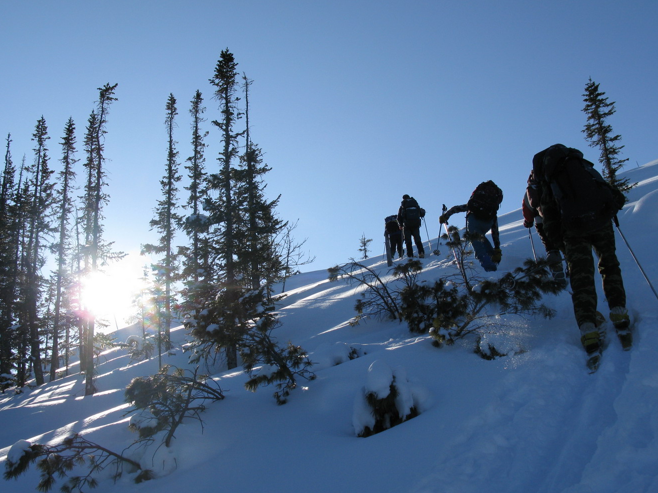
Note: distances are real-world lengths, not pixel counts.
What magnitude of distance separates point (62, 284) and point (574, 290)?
2759 cm

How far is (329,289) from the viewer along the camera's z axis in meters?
13.2

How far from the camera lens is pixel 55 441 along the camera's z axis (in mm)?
4113

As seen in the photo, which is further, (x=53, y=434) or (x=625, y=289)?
(x=53, y=434)

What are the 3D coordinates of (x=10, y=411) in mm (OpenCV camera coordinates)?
(-10480, 5482, 11892)

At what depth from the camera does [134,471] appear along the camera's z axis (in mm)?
2770

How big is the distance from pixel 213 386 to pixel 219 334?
1.38 m

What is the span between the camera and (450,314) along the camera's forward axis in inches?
178

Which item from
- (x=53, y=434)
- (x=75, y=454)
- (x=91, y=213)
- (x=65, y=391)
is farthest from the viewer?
(x=91, y=213)

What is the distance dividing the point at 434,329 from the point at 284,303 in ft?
36.1

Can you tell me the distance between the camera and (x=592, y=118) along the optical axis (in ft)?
69.3

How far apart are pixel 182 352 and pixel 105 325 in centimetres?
688

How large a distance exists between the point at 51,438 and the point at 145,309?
17695 mm

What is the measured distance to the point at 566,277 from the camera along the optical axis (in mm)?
4295

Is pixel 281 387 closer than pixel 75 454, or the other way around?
pixel 75 454

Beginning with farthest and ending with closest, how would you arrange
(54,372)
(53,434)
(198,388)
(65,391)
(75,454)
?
(54,372)
(65,391)
(53,434)
(198,388)
(75,454)

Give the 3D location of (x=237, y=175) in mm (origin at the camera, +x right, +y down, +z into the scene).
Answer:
(-3650, -2799, 14736)

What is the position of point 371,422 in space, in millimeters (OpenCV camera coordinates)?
(343, 1415, 2792)

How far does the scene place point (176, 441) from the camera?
9.62ft

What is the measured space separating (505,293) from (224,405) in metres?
3.30

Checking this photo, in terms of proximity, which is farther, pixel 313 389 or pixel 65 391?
pixel 65 391

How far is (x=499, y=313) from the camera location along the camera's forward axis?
4.13 meters

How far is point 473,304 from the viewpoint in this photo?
4265 millimetres
